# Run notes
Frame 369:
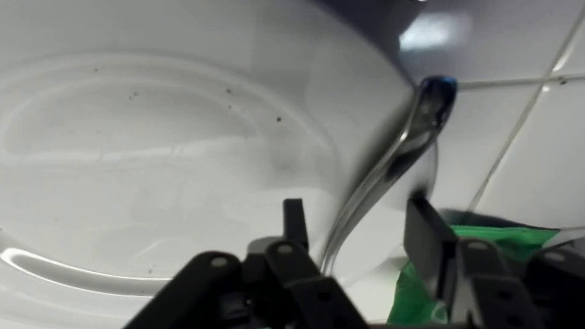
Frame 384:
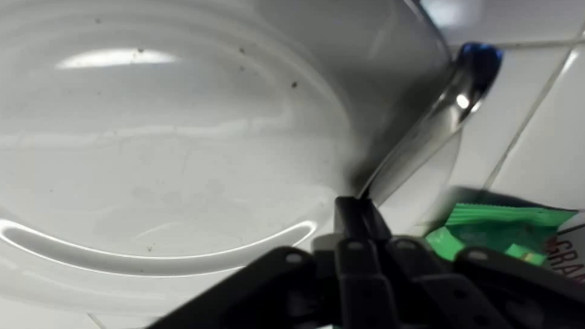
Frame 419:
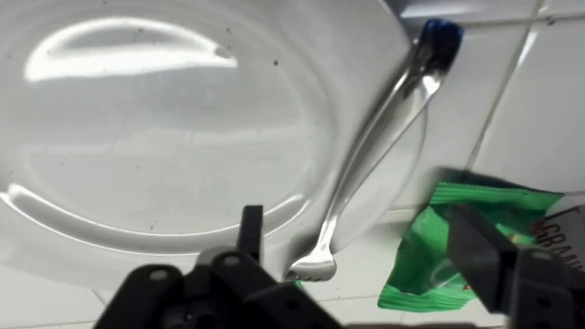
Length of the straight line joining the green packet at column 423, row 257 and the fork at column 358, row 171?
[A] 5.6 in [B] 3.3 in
B

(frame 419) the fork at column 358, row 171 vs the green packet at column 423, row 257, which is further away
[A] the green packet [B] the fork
A

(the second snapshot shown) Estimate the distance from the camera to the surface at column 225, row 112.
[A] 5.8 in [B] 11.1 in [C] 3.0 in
A

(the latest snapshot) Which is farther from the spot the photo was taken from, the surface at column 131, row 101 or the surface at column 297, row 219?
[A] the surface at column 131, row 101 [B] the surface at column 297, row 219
B

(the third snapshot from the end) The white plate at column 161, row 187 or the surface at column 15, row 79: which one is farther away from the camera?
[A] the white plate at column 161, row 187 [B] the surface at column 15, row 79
A

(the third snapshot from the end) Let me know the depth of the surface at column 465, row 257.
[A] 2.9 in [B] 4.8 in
B

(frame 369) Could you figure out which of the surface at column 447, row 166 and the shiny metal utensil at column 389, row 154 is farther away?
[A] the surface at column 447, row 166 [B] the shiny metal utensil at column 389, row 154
A

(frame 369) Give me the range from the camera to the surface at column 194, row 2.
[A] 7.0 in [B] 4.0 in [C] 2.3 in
B

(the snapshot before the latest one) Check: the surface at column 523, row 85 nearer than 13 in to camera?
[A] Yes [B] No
A

